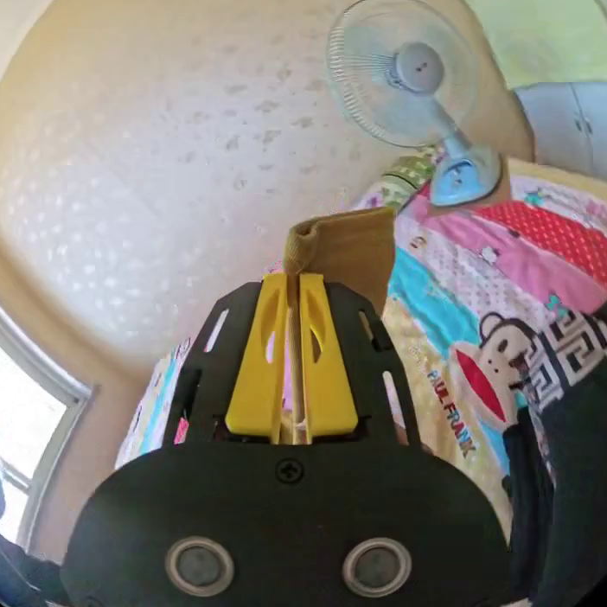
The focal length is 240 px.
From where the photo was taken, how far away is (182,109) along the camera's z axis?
0.724 metres

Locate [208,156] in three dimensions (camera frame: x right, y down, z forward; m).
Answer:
(-0.402, -0.624, 0.860)

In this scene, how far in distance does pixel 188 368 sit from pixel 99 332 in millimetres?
1885

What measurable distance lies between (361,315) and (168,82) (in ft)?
4.033

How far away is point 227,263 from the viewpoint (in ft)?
3.784

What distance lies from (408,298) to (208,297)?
104.7 cm

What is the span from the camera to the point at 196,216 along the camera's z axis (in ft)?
3.286

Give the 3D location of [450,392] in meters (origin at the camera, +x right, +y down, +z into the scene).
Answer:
(0.242, 0.150, 0.345)

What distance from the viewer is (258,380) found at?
7.2 cm

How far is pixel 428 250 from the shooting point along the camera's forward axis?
0.575 meters

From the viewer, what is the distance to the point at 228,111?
0.764m

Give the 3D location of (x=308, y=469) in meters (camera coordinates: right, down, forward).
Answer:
(0.002, 0.038, 0.048)

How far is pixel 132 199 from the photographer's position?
908 mm

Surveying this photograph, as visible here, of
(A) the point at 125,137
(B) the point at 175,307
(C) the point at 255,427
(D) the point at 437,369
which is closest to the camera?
(C) the point at 255,427

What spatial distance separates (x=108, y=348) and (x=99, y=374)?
0.722 feet

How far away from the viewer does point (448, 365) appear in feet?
1.241

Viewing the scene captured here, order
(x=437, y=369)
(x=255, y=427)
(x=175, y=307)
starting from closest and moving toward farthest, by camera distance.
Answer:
1. (x=255, y=427)
2. (x=437, y=369)
3. (x=175, y=307)

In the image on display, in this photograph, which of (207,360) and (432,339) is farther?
(432,339)

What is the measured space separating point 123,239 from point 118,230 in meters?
0.052

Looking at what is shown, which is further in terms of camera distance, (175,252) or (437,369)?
(175,252)

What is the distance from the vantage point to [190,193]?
3.078 ft

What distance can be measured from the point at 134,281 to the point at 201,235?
525mm
